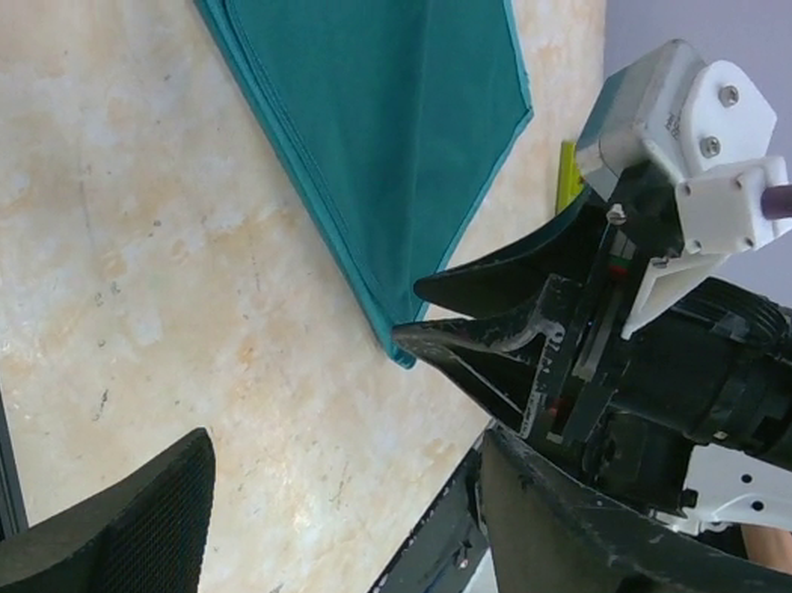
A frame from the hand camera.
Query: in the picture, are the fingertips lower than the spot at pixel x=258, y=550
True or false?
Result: false
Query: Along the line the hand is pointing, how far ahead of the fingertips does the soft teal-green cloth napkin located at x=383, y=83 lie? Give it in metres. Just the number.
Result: 0.236
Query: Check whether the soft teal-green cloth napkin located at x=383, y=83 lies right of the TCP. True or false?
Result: true
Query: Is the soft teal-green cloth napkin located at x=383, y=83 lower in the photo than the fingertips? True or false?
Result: false
